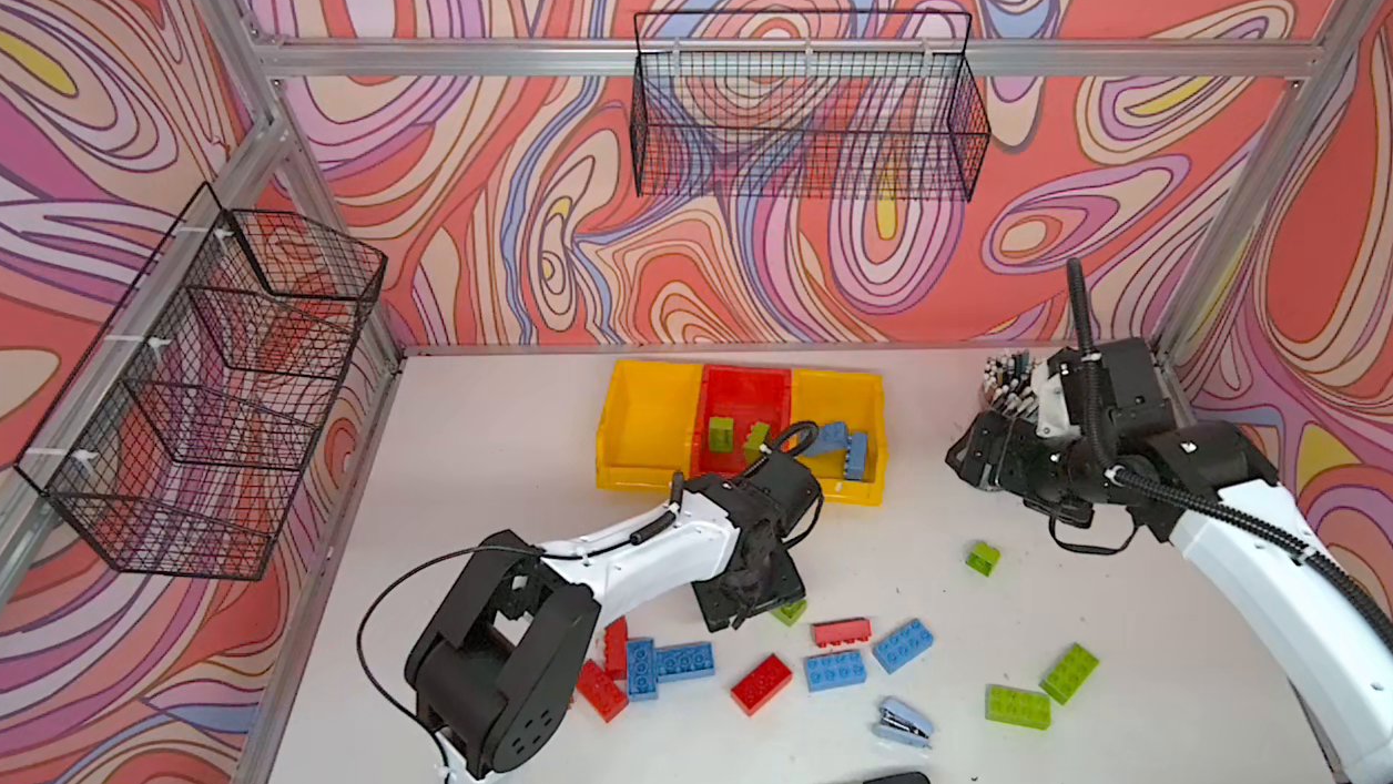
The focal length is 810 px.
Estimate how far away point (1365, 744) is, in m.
0.43
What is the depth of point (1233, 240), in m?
1.12
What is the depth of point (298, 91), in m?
0.97
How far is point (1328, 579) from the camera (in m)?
0.48
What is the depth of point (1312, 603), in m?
0.47
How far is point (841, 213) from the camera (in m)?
1.12
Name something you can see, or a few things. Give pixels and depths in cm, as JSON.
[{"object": "green lego brick", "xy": [1026, 710], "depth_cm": 86.8}, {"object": "green lego brick angled", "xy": [1075, 668], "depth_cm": 89.6}, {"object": "blue lego brick", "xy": [836, 669], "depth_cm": 89.9}, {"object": "red lego brick", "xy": [768, 679], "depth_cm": 89.4}, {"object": "red flat lego brick", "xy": [834, 632], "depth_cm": 94.1}]
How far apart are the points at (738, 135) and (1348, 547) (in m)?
0.87
